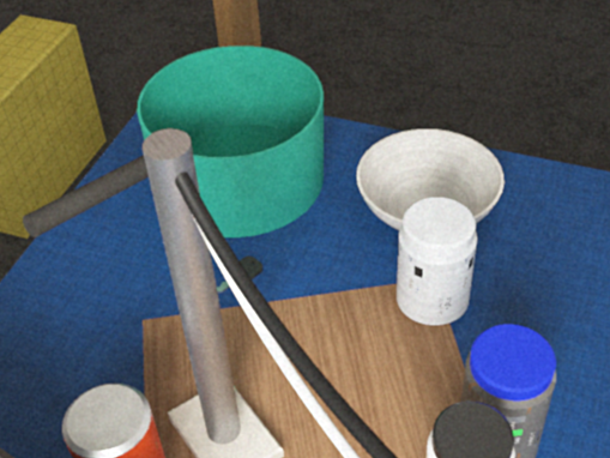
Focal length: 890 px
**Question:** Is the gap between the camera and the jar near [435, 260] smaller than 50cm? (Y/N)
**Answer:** N

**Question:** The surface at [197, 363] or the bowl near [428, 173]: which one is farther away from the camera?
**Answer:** The bowl near [428, 173]

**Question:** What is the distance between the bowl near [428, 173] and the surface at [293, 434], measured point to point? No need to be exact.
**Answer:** 37cm

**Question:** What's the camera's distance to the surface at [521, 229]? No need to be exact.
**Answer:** 96cm

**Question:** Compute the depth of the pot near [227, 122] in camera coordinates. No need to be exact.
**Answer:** 110cm

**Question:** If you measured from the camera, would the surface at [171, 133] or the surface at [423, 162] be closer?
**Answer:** The surface at [171, 133]

